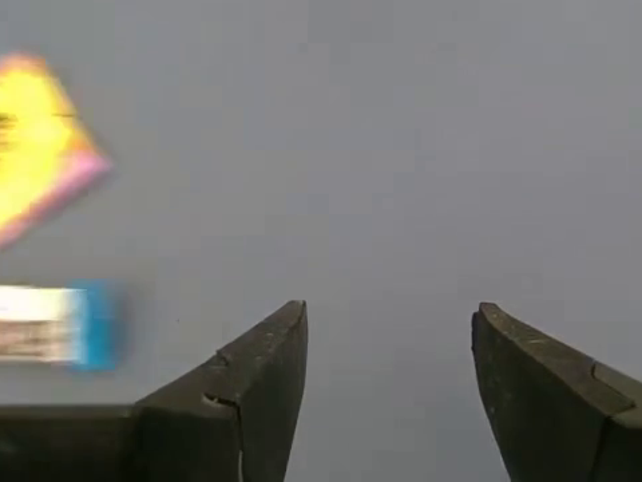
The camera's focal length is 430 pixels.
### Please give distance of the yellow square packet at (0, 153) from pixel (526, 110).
8.9 inches

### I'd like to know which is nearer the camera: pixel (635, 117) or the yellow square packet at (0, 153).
pixel (635, 117)

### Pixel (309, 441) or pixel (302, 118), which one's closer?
pixel (309, 441)

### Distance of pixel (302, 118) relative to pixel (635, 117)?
5.5 inches

